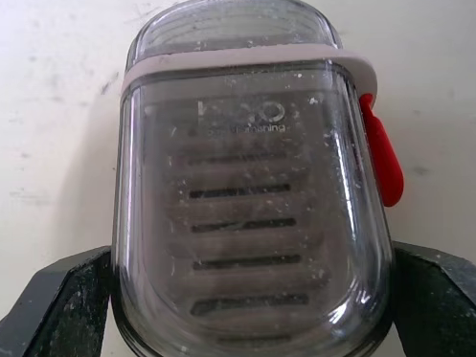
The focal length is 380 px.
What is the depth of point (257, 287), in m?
0.081
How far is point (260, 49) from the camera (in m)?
0.101
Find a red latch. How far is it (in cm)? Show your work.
Location: (381, 163)
Opposite edges: (368, 95), (397, 203)
Size in pixels = √((397 - 368)² + (203 - 95)²) = 112 px
True size ≈ 3.2 cm
Depth = focal length × true size / size in pixels = 380 × 3.2 / 112 = 10.9 cm
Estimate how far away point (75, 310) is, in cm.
7.5
